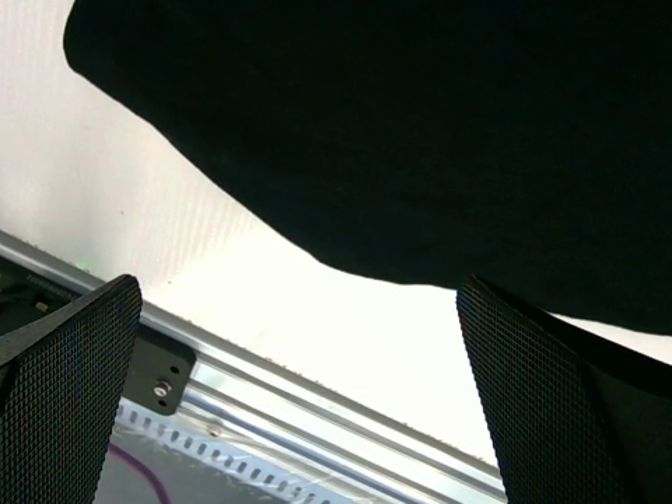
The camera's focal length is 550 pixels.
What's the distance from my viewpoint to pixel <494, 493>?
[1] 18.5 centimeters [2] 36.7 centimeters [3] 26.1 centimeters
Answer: [2] 36.7 centimeters
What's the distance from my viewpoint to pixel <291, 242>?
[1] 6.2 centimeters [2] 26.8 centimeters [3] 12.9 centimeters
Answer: [2] 26.8 centimeters
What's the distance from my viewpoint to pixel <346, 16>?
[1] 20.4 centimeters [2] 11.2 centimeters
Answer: [1] 20.4 centimeters
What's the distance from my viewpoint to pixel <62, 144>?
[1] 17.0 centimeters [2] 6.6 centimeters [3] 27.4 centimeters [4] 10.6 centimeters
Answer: [3] 27.4 centimeters
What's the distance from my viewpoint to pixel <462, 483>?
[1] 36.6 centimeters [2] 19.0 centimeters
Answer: [1] 36.6 centimeters
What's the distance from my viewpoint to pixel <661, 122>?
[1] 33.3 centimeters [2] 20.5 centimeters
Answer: [2] 20.5 centimeters
